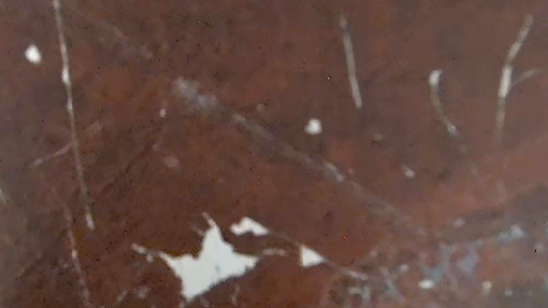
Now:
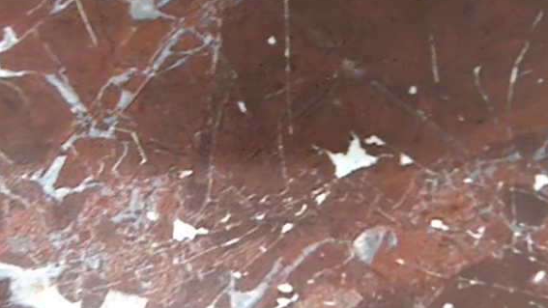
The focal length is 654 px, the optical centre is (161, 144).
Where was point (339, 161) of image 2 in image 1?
[187, 270]
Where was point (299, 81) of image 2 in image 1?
[94, 128]
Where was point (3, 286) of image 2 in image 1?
out of view
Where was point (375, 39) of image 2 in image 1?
[234, 33]
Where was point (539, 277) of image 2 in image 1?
out of view
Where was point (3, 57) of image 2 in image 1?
out of view
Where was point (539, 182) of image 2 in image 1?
out of view
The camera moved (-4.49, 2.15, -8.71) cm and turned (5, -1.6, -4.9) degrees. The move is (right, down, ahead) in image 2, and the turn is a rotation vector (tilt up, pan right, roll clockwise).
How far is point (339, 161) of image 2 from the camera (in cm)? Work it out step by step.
Match in image 1: (187, 270)
Lens distortion: small, but non-square pixels can throw off triangulation
Depth ≈ 18.1 cm
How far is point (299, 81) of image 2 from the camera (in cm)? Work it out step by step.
Match in image 1: (94, 128)
Lens distortion: small
With the camera's turn undone = (94, 128) rotated by (-5, 1.6, 4.9) degrees = (111, 180)
Parallax in x = 111 − 299 = -188 px
Pixels from centre = 111 − 161 = -50 px
Depth = (focal length × move right − pixels from centre × move ahead) / parallax = (654 × (-4.49) − (-50) × (-8.71)) / (-188) = (-2936.46 − 435.5) / (-188) = -3371.96 / (-188) = 17.9 cm
